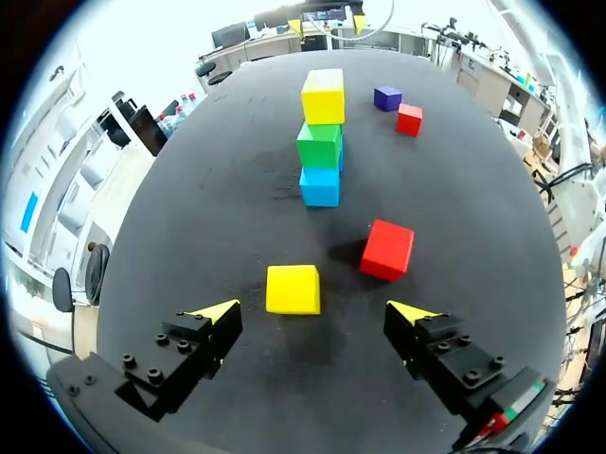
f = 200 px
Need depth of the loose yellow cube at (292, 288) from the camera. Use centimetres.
~12.0 cm
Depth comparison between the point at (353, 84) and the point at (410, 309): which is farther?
the point at (353, 84)
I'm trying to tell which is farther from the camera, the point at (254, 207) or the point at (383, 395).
the point at (254, 207)
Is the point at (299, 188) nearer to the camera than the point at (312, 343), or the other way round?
the point at (312, 343)
